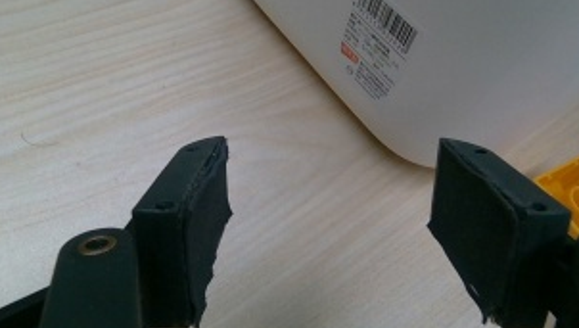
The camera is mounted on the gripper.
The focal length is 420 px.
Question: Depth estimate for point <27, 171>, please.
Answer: about 15.0 centimeters

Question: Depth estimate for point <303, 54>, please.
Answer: about 18.0 centimeters

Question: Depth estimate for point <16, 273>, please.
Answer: about 13.2 centimeters

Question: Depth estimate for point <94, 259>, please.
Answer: about 6.4 centimeters

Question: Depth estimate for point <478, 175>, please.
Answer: about 8.1 centimeters

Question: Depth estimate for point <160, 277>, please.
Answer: about 7.3 centimeters

